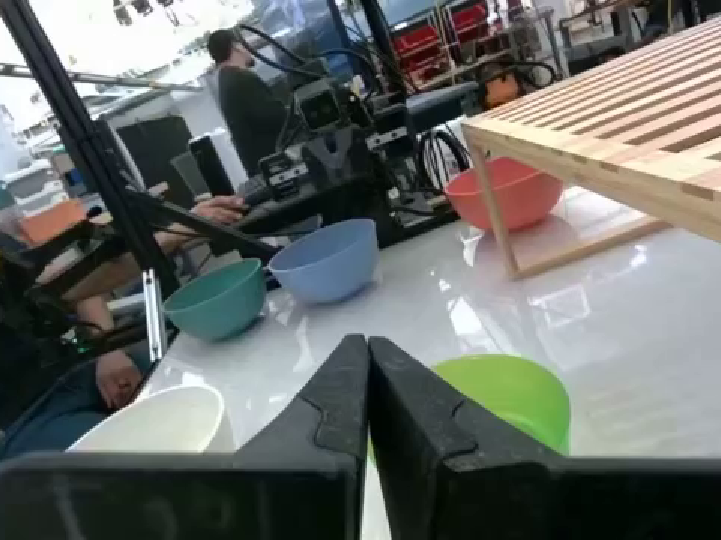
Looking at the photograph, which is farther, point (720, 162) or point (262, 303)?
point (262, 303)

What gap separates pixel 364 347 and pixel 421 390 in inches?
0.91

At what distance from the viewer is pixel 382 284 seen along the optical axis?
0.658 metres

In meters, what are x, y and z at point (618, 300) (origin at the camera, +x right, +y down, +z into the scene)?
(0.218, 0.026, 0.434)

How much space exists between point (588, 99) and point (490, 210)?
0.174 meters

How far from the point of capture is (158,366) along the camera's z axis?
66.8 centimetres

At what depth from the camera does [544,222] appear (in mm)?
651

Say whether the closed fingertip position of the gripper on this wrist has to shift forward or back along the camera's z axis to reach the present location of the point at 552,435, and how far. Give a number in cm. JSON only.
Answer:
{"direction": "forward", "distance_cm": 18.9}

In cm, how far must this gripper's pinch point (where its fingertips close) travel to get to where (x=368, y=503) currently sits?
24.7

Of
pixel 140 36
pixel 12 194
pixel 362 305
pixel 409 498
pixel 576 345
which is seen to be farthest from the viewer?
pixel 140 36

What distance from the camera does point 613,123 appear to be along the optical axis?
26.6 cm

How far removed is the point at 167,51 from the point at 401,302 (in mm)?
3947

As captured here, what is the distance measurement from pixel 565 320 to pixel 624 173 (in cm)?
25.1

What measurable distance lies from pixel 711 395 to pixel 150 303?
699mm

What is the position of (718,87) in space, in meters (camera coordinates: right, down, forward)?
(0.173, -0.089, 0.251)

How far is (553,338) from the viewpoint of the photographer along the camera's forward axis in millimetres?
416

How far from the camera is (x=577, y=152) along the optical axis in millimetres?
247

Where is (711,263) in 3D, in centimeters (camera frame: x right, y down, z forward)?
(29.7, -0.6, 43.8)

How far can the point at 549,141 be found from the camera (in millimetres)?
287

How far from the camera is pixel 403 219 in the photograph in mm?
828

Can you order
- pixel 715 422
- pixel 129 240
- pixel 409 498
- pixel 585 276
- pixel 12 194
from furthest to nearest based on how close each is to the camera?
pixel 12 194
pixel 129 240
pixel 585 276
pixel 715 422
pixel 409 498

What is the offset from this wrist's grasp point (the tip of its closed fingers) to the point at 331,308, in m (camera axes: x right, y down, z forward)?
(-0.041, 0.031, 0.536)

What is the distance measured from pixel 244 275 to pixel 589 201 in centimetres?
49.8

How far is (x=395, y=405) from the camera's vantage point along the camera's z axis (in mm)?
76

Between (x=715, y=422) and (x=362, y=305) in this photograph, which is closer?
(x=715, y=422)

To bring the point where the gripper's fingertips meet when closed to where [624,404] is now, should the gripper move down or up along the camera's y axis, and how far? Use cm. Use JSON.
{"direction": "down", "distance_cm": 6.6}
